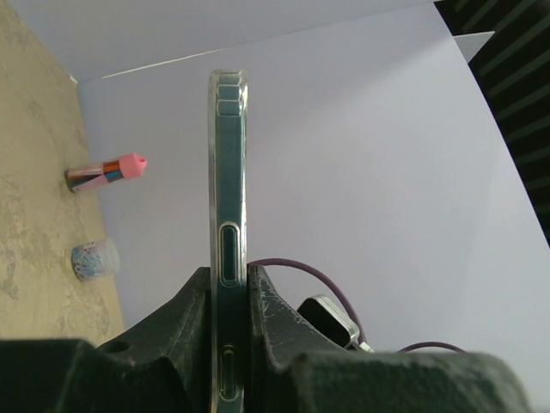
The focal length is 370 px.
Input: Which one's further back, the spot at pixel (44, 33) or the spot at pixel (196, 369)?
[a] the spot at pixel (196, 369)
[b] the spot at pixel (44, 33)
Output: [b] the spot at pixel (44, 33)
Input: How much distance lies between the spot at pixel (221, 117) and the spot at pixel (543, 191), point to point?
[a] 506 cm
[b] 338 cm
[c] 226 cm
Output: [c] 226 cm
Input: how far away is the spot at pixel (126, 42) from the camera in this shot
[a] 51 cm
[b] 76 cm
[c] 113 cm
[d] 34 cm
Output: [b] 76 cm
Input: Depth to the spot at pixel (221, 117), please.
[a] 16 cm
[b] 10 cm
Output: [b] 10 cm
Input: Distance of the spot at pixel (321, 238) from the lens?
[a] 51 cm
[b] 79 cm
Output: [b] 79 cm
